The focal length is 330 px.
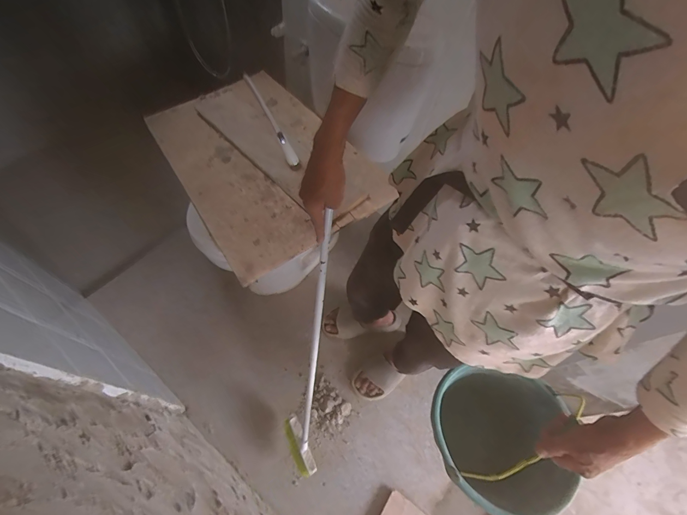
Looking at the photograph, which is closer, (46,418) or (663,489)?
(46,418)

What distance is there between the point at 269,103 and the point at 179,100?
73.6cm

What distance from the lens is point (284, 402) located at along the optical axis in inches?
40.42

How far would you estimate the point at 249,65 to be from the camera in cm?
140.1

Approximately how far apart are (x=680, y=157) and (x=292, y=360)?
107.8cm

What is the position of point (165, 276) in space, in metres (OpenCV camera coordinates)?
(-0.635, 0.067, 1.159)

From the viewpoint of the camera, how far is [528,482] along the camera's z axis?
65.2 cm

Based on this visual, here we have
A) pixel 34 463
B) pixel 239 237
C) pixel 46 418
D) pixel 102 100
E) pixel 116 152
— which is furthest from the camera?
pixel 116 152

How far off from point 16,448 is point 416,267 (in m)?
0.453

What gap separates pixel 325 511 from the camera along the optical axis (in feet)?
2.941

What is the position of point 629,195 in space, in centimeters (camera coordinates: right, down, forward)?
(16.1, -3.5, 18.3)

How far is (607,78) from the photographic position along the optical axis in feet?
0.532

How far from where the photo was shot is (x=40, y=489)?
282 millimetres

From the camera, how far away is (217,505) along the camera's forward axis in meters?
0.569

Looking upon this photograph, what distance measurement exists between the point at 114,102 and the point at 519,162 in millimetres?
1520

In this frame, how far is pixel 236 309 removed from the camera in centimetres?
116.3

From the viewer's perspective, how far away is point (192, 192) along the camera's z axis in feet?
2.730

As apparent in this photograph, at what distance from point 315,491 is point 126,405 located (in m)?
0.582

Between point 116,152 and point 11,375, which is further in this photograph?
point 116,152

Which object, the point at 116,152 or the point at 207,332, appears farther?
the point at 116,152

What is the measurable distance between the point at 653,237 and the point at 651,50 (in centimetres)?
10.4

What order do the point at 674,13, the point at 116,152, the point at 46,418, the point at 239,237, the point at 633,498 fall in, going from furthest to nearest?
the point at 116,152
the point at 633,498
the point at 239,237
the point at 46,418
the point at 674,13

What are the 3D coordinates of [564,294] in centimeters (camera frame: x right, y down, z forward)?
(21.9, 3.7, 32.2)
